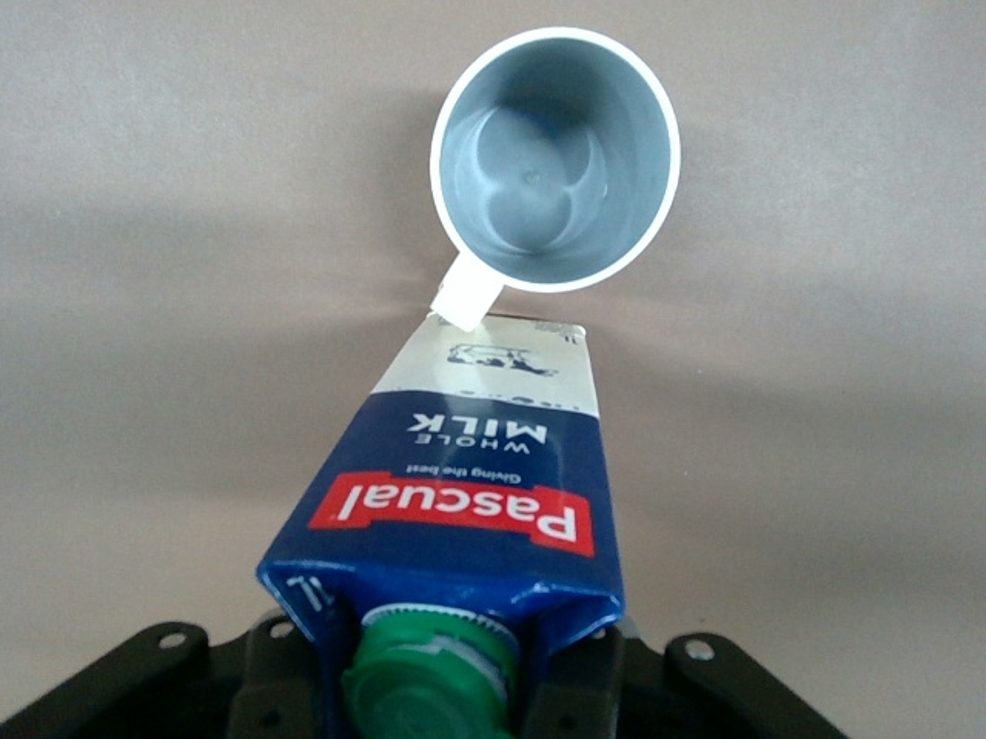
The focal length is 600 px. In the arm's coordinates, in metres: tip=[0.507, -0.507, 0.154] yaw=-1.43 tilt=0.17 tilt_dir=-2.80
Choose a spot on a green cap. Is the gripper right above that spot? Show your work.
Green cap: at (433, 673)
Going straight down, the gripper lands at: (467, 420)
Offset right in the picture ≈ -0.001 m
Offset up in the picture ≈ 0.028 m (as if seen from straight overhead; perspective puts the point's pixel below the landing spot)
Picture right, in the arm's axes = (cos(yaw), sin(yaw)) = (cos(-1.43), sin(-1.43)) = (0.140, -0.990)
Picture up, in the arm's axes = (-sin(yaw), cos(yaw)) = (0.990, 0.140)
Move = offset right × picture right + offset up × picture up = -0.001 × (0.140, -0.990) + 0.028 × (0.990, 0.140) = (0.028, 0.005) m
Target = tip + move = (0.507, -0.507) + (0.028, 0.005) = (0.535, -0.502) m
Distance to move = √(0.028² + 0.005²) = 0.028 m
Lined up (within 0.02 m)? 0.028 ≥ 0.02, so no
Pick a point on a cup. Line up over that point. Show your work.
Cup: at (556, 147)
Going straight down, the gripper lands at: (467, 420)
Offset right in the picture ≈ 0.046 m
Offset up in the picture ≈ 0.135 m
Picture right, in the arm's axes = (cos(yaw), sin(yaw)) = (cos(-1.43), sin(-1.43)) = (0.140, -0.990)
Picture up, in the arm's axes = (-sin(yaw), cos(yaw)) = (0.990, 0.140)
Move = offset right × picture right + offset up × picture up = 0.046 × (0.140, -0.990) + 0.135 × (0.990, 0.140) = (0.140, -0.027) m
Target = tip + move = (0.507, -0.507) + (0.140, -0.027) = (0.647, -0.534) m
Distance to move = √(0.140² + (-0.027)²) = 0.143 m
Lined up already (within 0.02 m)? 0.143 ≥ 0.02, so no
